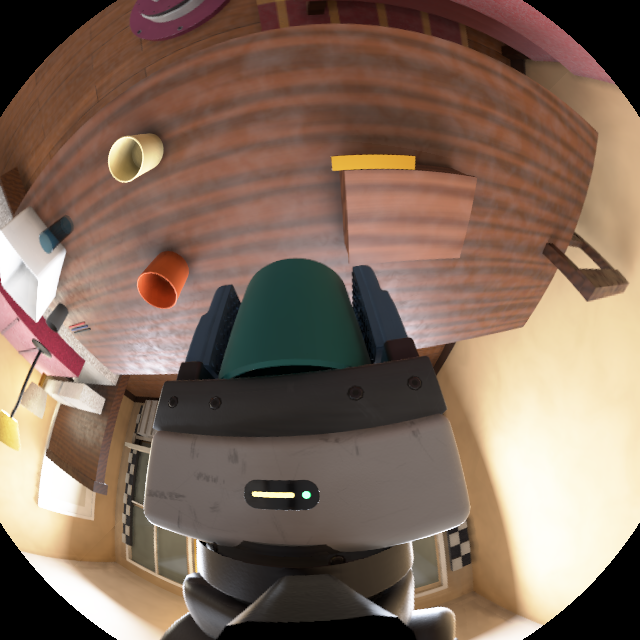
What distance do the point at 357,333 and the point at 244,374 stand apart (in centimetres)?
5.9

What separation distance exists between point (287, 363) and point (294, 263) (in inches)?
2.18

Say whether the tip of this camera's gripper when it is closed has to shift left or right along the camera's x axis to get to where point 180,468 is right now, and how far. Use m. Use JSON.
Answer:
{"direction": "left", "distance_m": 0.027}

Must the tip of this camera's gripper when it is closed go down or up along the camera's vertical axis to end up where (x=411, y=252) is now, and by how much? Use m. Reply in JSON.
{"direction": "up", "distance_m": 0.109}

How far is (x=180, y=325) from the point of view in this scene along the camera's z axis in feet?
1.90

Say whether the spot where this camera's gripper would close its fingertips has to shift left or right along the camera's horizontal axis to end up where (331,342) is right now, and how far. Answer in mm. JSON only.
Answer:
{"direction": "right", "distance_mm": 17}

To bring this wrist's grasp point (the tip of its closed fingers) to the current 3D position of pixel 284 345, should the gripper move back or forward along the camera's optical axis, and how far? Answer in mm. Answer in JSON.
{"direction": "back", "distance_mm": 62}

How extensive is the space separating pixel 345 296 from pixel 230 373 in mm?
61

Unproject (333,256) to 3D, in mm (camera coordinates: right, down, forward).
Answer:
(28, -133, 464)

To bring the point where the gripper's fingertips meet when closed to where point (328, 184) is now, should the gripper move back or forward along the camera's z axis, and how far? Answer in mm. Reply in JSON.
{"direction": "forward", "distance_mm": 220}

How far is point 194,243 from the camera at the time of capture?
0.41 metres

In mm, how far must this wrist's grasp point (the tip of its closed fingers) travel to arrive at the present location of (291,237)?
333

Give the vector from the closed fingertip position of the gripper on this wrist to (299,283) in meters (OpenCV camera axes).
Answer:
(0.005, -0.003, -0.038)

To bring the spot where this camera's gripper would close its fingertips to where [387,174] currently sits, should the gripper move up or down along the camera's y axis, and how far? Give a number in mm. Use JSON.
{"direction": "up", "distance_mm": 197}

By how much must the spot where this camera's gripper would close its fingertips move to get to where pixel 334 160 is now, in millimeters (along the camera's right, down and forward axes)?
(33, -200, 121)

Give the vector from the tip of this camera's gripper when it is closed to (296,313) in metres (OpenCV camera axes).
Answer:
(0.005, 0.009, -0.052)

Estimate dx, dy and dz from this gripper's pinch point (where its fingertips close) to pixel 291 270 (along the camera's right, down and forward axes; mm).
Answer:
(1, -11, -31)

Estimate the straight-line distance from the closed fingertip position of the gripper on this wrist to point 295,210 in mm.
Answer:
317

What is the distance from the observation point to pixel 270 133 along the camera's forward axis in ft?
0.90

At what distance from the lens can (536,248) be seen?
0.44 meters
